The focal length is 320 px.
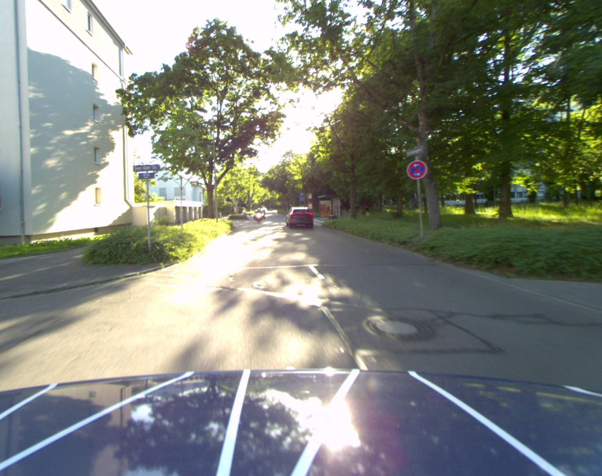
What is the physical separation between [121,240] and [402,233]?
415 inches

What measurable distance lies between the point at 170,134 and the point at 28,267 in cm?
795

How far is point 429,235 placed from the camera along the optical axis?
12374mm

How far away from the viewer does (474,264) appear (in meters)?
8.27

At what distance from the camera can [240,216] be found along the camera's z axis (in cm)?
4709

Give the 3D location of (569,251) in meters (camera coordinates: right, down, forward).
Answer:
(4.98, 0.21, 7.15)

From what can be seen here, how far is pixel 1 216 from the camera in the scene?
41.3 ft

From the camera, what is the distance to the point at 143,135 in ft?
57.9

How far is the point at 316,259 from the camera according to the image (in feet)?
34.8

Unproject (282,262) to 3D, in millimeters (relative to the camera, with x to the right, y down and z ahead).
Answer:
(-676, 726, 10102)

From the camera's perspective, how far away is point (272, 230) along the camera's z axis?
24621 millimetres

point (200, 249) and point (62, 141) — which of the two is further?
point (62, 141)

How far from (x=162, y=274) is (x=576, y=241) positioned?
30.6 ft

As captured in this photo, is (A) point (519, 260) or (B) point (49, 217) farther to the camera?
(B) point (49, 217)

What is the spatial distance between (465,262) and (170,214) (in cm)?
2801

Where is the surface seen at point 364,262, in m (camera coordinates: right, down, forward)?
(1.76, 0.70, 10.26)

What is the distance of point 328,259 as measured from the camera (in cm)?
1064

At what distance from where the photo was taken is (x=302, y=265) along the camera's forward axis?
9.58 m

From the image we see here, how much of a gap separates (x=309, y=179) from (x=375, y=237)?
90.8 ft

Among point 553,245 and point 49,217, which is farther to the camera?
point 49,217

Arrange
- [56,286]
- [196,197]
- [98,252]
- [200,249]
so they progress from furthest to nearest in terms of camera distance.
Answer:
[196,197] > [200,249] > [98,252] > [56,286]

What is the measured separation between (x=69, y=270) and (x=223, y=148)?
17191 mm

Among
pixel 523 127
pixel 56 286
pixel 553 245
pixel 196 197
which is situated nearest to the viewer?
pixel 56 286
